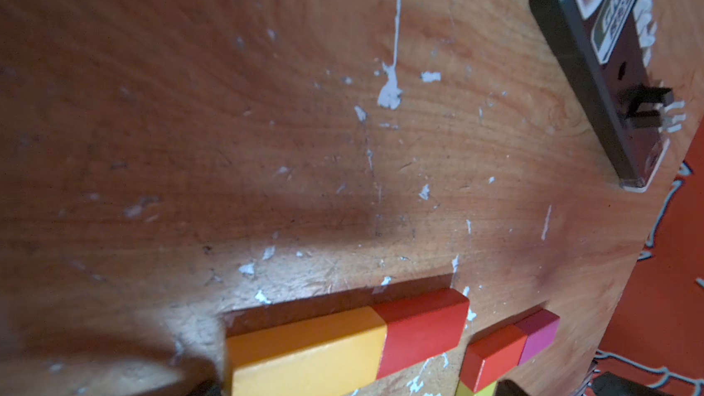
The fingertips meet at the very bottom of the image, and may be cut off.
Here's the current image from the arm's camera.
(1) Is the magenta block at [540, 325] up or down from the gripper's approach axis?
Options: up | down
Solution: down
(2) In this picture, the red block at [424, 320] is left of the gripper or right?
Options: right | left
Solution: right
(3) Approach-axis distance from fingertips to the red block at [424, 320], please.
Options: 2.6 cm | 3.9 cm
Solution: 3.9 cm
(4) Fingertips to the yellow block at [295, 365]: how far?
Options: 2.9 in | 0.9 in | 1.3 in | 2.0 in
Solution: 0.9 in
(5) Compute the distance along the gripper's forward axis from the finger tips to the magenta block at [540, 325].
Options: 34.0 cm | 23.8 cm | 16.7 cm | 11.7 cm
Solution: 11.7 cm
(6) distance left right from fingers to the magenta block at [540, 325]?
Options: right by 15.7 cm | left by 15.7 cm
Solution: right by 15.7 cm
